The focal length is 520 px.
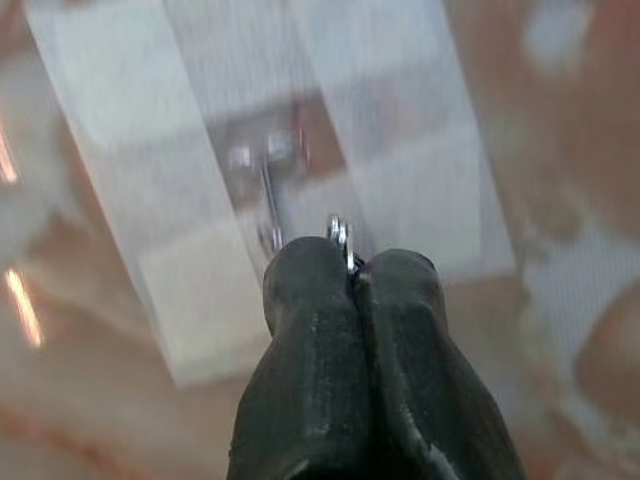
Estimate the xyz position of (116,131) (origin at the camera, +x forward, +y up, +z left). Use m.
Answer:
(0.135, 0.029, 0.054)

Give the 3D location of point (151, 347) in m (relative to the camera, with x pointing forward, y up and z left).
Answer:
(0.151, -0.032, 0.050)

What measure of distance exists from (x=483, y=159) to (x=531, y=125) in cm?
1.5

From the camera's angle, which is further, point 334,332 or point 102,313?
point 102,313

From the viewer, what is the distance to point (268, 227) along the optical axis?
0.461 feet

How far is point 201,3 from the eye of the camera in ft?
0.417

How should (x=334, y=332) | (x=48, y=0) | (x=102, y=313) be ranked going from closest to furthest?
1. (x=334, y=332)
2. (x=48, y=0)
3. (x=102, y=313)

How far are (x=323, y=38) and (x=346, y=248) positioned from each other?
0.053 meters

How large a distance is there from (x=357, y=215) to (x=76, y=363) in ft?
0.315

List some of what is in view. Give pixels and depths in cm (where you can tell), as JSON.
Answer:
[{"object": "small metal hook", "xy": [268, 194], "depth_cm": 13.8}, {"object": "tiny silver key ring", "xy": [338, 230]}]

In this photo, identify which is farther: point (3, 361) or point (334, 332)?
point (3, 361)

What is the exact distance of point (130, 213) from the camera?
141 millimetres

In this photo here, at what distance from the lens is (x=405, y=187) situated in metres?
0.137

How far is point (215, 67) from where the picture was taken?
0.131 metres

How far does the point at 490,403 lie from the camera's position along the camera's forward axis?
6.8cm

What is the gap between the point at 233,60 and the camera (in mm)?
130

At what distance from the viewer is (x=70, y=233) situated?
143 millimetres

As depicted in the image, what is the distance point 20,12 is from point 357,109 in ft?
0.292
